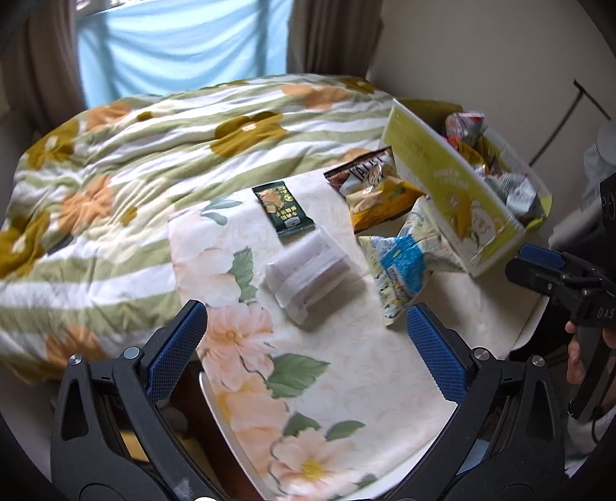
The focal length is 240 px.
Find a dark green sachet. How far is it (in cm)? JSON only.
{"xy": [283, 208], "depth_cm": 32.8}
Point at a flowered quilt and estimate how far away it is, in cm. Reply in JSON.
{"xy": [116, 174], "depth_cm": 59.1}
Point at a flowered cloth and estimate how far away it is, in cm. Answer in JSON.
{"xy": [300, 370], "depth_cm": 22.3}
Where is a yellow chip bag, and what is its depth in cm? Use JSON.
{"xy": [379, 193], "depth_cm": 30.3}
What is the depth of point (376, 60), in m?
1.190
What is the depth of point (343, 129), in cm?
82.6
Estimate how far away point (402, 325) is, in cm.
26.1
